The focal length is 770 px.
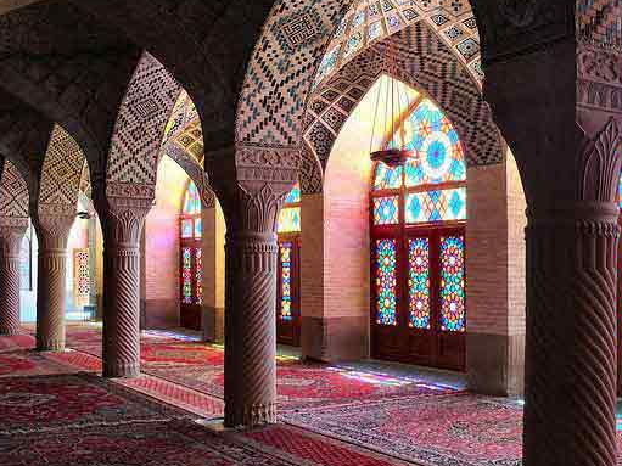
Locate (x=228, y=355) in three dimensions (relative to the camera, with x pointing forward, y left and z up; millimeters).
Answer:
(6688, 717, -1065)

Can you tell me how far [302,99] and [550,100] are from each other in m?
3.37

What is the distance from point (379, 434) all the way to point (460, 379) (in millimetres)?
3567

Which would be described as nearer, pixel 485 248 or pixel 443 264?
pixel 485 248

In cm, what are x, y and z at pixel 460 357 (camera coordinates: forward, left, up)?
(1030, -199, -165)

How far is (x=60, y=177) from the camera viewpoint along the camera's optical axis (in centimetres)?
1261

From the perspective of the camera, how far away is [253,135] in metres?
6.61

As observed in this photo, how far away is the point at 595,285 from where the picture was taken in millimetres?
3586

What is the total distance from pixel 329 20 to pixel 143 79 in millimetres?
3353

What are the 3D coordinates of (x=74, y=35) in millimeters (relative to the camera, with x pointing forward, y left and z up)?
(8727, 2669, 2228)

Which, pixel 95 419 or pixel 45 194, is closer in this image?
pixel 95 419

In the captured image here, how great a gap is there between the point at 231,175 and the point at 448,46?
132 inches

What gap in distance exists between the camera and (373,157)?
8.91 metres

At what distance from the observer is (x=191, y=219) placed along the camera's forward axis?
57.1 ft

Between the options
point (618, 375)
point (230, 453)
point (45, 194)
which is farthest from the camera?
point (45, 194)

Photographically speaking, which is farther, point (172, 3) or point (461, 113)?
point (461, 113)

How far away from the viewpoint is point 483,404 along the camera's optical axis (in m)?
8.02

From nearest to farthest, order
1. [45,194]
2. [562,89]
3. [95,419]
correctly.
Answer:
1. [562,89]
2. [95,419]
3. [45,194]

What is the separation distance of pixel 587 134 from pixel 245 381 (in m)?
3.89

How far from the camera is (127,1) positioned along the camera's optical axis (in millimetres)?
6703

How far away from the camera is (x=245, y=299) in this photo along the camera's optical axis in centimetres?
657

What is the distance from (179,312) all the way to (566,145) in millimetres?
14957

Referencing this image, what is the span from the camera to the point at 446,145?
416 inches
